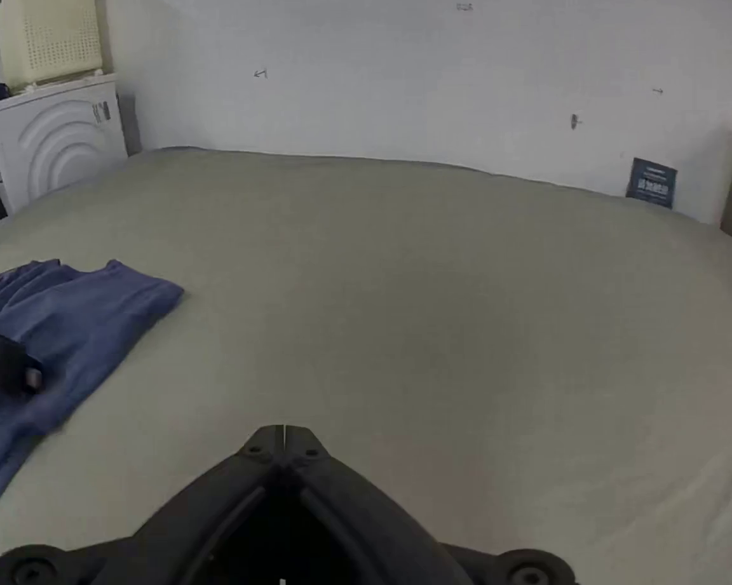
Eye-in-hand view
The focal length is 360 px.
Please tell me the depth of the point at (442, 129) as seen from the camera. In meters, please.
0.972 meters.
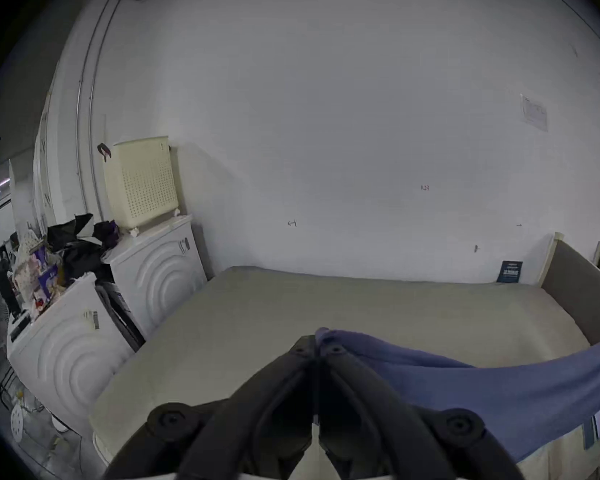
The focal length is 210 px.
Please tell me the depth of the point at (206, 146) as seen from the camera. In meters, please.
1.028 meters.
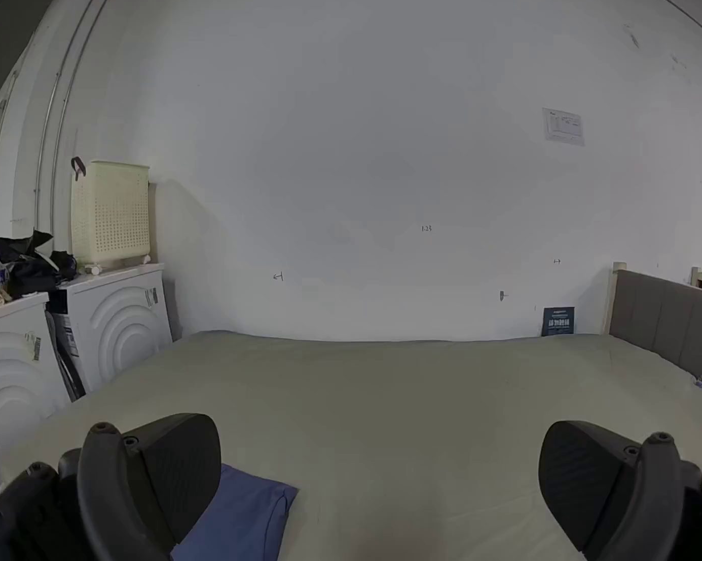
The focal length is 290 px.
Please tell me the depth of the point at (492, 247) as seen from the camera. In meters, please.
1.085 meters.
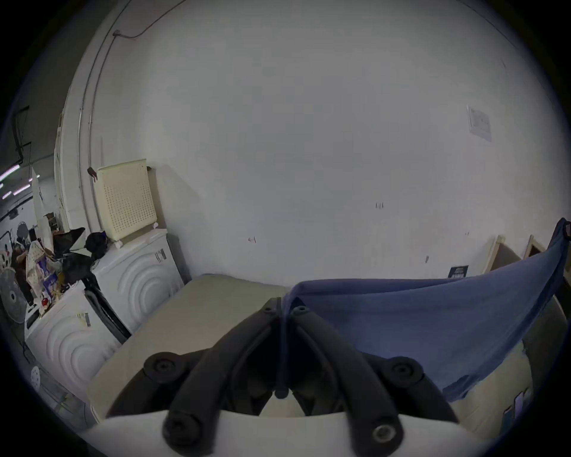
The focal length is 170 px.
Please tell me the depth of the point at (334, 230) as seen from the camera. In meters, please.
0.767 meters.
